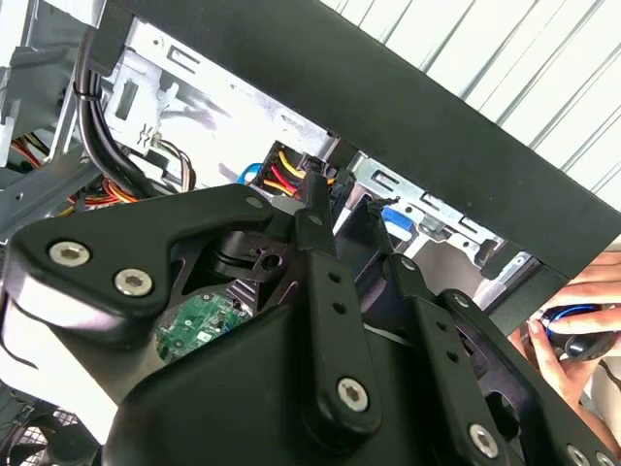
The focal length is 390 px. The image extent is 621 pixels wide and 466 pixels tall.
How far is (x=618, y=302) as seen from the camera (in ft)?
1.136

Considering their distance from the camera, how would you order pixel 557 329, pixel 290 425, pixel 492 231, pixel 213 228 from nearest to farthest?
pixel 290 425
pixel 213 228
pixel 492 231
pixel 557 329

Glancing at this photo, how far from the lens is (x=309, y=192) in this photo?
14.4 cm

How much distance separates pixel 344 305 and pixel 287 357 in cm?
1.8

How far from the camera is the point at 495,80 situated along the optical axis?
0.986 ft

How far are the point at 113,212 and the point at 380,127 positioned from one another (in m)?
0.102

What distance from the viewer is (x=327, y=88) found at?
0.140 m

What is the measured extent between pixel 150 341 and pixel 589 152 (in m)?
0.387

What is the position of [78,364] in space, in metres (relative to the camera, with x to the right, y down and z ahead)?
(-0.039, 0.023, 0.064)

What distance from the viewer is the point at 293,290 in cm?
9.5

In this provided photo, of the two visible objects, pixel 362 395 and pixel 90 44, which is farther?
pixel 90 44

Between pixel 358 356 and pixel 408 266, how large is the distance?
2.67 inches

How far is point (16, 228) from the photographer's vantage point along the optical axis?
0.206 metres

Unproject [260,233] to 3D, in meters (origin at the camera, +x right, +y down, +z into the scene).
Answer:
(-0.014, 0.001, 0.111)

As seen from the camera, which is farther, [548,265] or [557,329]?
[557,329]

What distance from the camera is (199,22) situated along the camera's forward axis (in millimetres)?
131

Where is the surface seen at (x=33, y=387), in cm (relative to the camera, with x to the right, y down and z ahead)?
(-5.5, 3.1, 7.6)

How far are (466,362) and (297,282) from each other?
43 mm

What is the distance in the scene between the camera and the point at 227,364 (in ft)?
0.216

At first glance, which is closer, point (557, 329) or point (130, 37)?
point (130, 37)

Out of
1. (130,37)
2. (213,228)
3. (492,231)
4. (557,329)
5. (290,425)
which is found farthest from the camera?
(557,329)

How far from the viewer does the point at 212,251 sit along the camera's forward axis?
0.107 m

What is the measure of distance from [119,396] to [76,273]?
0.072 ft
